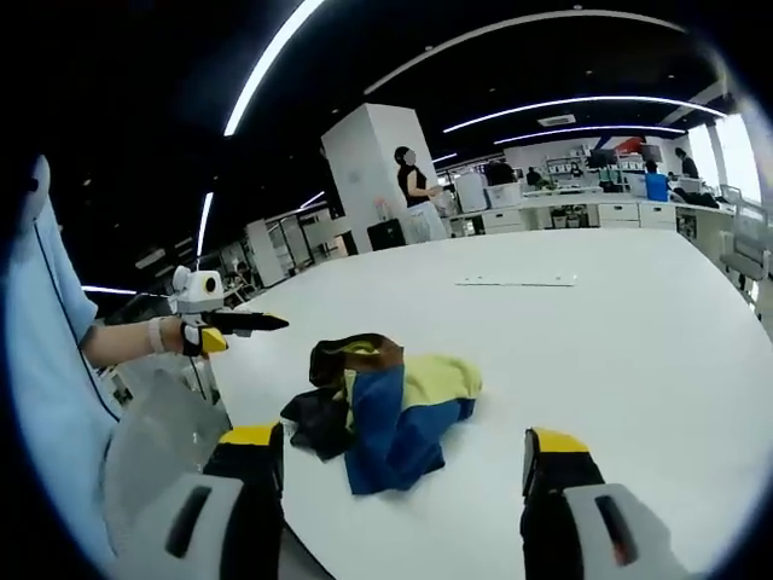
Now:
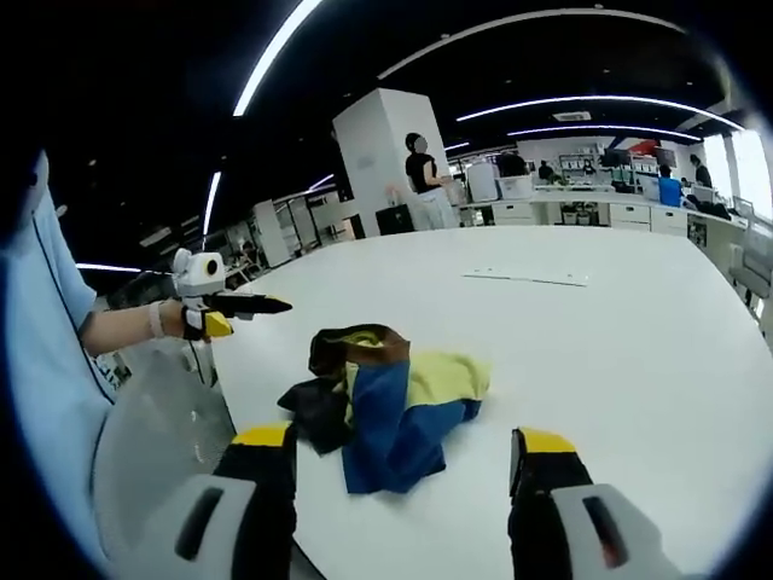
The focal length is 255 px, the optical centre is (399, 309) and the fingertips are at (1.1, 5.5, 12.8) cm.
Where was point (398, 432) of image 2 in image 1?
[395, 433]
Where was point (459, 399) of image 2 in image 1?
[454, 398]
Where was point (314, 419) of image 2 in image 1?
[315, 428]
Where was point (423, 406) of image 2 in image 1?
[419, 407]
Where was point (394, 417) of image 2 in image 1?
[391, 419]
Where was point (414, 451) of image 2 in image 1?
[412, 450]
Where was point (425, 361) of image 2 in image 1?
[420, 366]
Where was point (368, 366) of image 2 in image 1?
[365, 372]
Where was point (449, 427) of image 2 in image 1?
[446, 425]
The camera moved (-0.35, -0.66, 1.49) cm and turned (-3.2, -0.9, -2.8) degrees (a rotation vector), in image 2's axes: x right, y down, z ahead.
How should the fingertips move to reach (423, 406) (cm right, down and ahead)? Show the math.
Match in image 1: (419, 407)
Lens distortion: small
Corrected for the turn = (419, 407) rotated by (3.2, 0.9, 2.8) degrees = (418, 392)
Disparity in y = 392 − 406 = -14 px
Pixels from centre = 392 − 309 = 83 px
Depth = (focal length × move down − pixels from centre × move ahead) ÷ disparity = (255 × (-0.66) − 83 × 1.49) ÷ (-14) = (-168.3 − 123.67) ÷ (-14) = -291.97 ÷ (-14) = 20.9 cm
Right of the camera ≈ 2.0 cm
Down from the camera ≈ 8.4 cm
From the fingertips = (right, down, depth) − fingertips = (2.0, 8.4, 20.9) − (1.1, 5.5, 12.8) = (0.9, 2.9, 8.1) cm
Would the fingertips close on that exact spot? no
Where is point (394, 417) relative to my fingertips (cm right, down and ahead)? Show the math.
Match in image 1: (391, 419)
Lens distortion: small
Corrected for the turn = (391, 419) rotated by (3.2, 0.9, 2.8) degrees = (390, 402)
Disparity in y = 402 − 417 = -15 px
Pixels from centre = 402 − 309 = 93 px
Depth = (focal length × move down − pixels from centre × move ahead) ÷ disparity = (255 × (-0.66) − 93 × 1.49) ÷ (-15) = (-168.3 − 138.57) ÷ (-15) = -306.87 ÷ (-15) = 20.5 cm
Right of the camera ≈ -0.5 cm
Down from the camera ≈ 9.2 cm
From the fingertips = (right, down, depth) − fingertips = (-0.5, 9.2, 20.5) − (1.1, 5.5, 12.8) = (-1.6, 3.7, 7.7) cm
Would the fingertips close on that exact spot? no
